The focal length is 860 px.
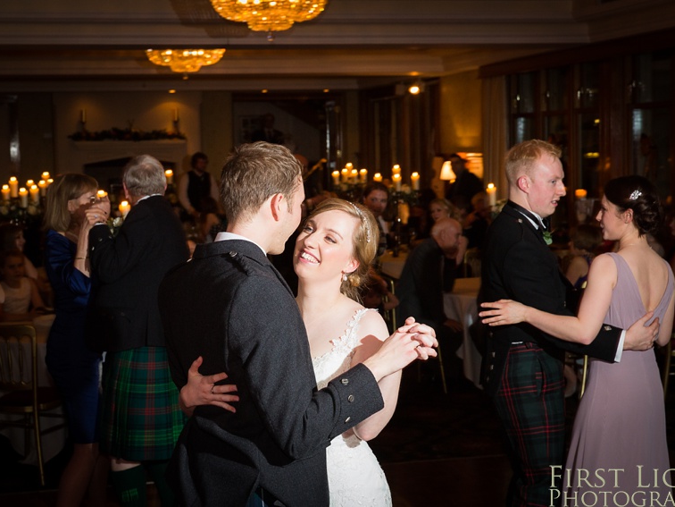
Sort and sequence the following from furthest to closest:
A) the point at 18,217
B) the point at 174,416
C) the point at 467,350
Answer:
the point at 18,217 > the point at 467,350 > the point at 174,416

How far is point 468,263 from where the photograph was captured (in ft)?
25.0

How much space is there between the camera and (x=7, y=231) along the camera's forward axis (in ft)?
20.2

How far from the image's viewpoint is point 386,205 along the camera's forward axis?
7.68m

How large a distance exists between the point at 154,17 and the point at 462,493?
20.7 ft

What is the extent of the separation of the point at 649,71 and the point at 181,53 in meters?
5.58

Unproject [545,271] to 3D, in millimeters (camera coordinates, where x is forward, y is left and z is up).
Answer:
(3083, -750, -64)

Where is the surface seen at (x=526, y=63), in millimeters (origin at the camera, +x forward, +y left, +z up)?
(11633, -2562, 2581)

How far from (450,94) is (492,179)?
215 centimetres

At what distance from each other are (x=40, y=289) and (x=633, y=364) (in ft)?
17.2

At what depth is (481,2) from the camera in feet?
30.6

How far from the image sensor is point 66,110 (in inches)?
675

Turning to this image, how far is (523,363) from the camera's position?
3.10 m

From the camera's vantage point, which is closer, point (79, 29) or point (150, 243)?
point (150, 243)

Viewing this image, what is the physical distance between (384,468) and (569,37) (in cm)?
679

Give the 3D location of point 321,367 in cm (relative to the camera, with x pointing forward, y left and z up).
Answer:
(225, 4, -30)

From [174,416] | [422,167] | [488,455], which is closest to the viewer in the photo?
[174,416]

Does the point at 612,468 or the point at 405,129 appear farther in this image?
the point at 405,129

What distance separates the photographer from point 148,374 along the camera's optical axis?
3482mm

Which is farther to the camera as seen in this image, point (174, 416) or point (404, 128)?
point (404, 128)

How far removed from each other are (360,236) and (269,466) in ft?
2.33

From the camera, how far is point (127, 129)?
17447mm

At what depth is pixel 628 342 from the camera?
302 cm
